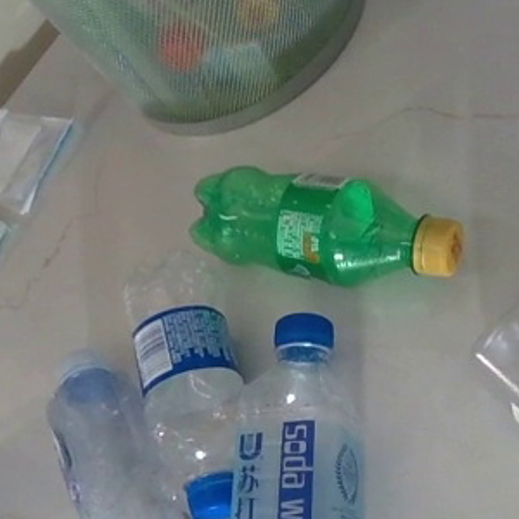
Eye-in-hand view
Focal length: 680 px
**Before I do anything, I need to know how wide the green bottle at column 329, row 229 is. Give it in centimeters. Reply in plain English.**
A gripper closing on the green bottle at column 329, row 229 needs an opening of about 6 cm.

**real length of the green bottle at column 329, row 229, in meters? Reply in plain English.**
Physically, the green bottle at column 329, row 229 is about 0.15 m in length.

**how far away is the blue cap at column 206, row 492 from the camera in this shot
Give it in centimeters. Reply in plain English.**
The camera is separated from the blue cap at column 206, row 492 by 35 cm.

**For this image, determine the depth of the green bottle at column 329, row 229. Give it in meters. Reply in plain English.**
The green bottle at column 329, row 229 sits 0.36 m from the camera.

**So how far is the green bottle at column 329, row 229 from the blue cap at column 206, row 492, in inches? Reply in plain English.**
The estimated distance from the blue cap at column 206, row 492 to the green bottle at column 329, row 229 is 6 in.

